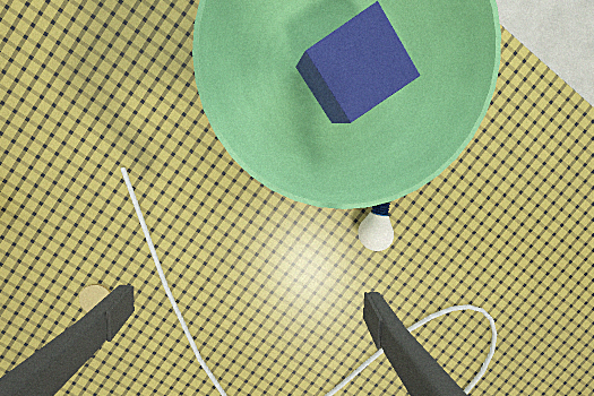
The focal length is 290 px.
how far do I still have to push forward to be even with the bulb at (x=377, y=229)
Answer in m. 0.066 m
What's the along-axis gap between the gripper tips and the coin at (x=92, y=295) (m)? 0.076 m
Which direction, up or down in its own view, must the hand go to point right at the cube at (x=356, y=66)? up
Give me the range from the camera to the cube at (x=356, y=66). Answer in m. 0.153 m
